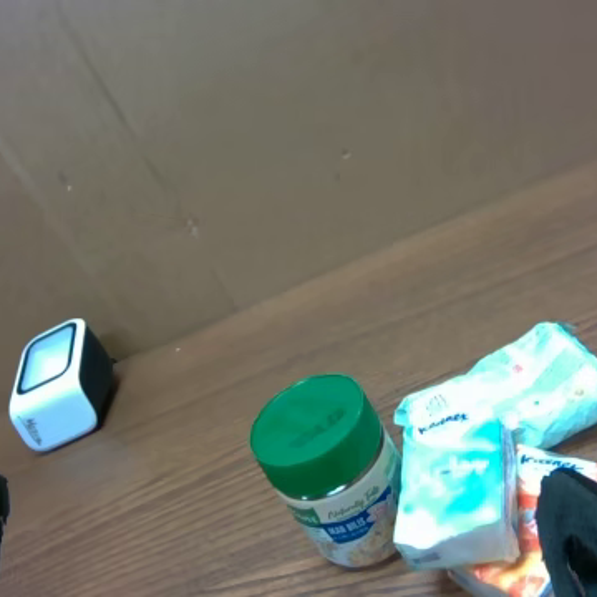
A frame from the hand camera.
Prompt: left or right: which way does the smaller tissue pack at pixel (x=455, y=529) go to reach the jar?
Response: Left.

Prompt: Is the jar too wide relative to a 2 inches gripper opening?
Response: Yes.

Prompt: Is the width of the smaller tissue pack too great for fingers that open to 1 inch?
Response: Yes.

